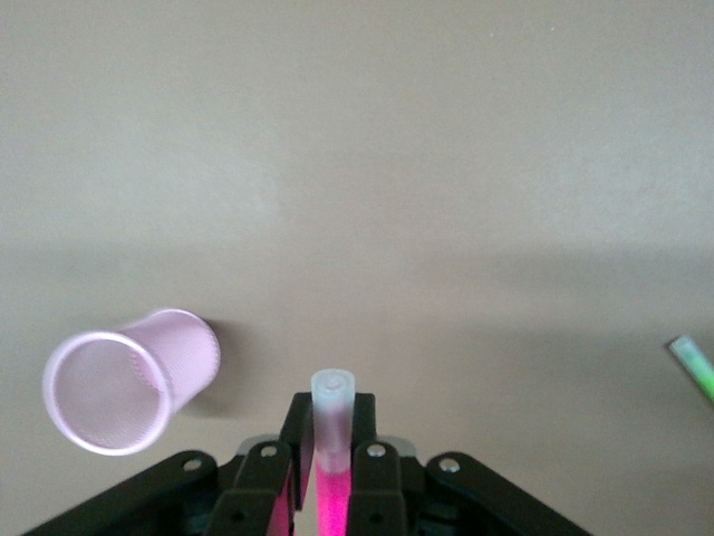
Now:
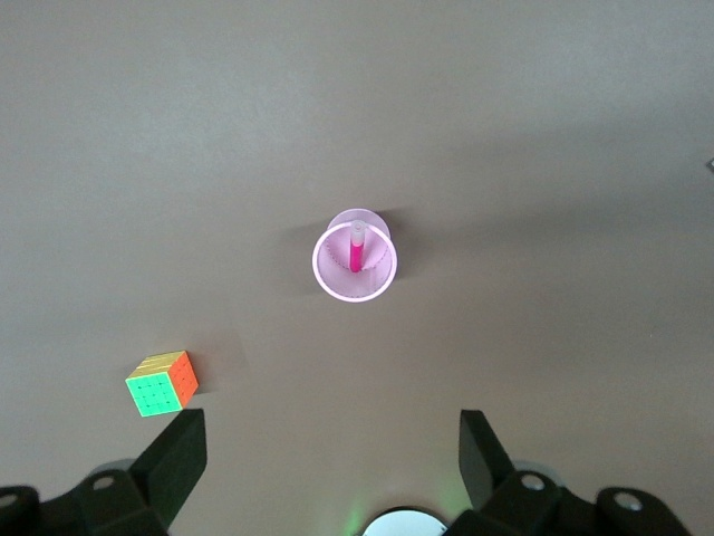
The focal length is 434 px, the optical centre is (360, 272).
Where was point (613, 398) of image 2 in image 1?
out of view
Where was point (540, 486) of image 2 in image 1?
on the gripper
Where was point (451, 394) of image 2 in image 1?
out of view
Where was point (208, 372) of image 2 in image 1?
out of view
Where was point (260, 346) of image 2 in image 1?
[22, 469]
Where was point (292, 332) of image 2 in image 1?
[70, 457]
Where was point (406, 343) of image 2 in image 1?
hidden
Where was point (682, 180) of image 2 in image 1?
[628, 358]
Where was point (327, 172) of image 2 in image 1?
[148, 251]
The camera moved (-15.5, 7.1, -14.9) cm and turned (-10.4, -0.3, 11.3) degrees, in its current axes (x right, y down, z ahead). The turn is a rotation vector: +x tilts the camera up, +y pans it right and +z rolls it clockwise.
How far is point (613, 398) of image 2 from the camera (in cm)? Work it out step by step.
Match in image 1: out of view, so can't triangulate
Estimated depth ≈ 61.6 cm
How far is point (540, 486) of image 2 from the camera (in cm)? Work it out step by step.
Match in image 1: it moves with the camera, so can't triangulate
Estimated depth ≈ 10.2 cm
